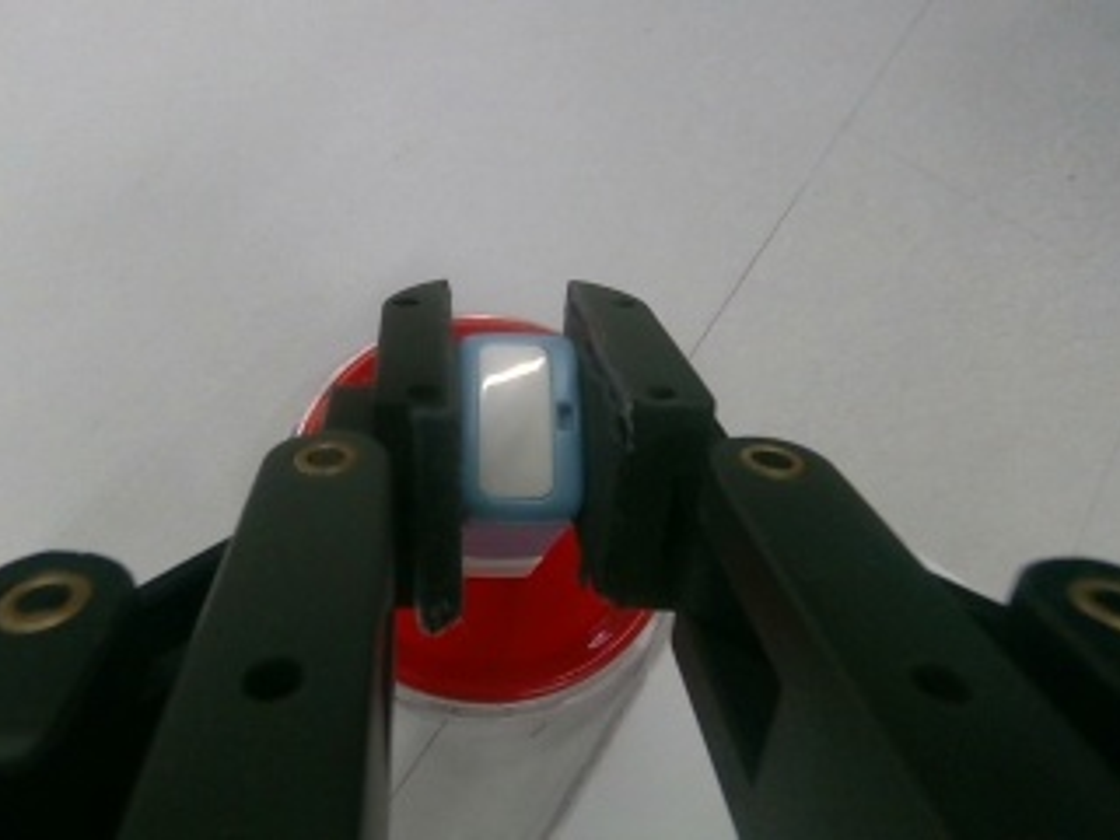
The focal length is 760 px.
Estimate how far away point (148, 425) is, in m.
0.158
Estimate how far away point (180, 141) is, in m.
0.184
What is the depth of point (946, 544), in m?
0.162
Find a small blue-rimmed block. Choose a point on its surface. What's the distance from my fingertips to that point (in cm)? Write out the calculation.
Where the fingertips would meet: at (488, 387), depth ≈ 10.8 cm
Small blue-rimmed block: at (519, 369), depth ≈ 10.1 cm
Ahead = object depth − fingertip depth = 10.1 − 10.8 = -0.7 cm
Right of the fingertips ≈ 0.4 cm
Down from the fingertips ≈ -0.2 cm
Straight-line distance = √(ahead² + right² + down²) = √((-0.7)² + 0.4² + (-0.2)²) = 0.8 cm
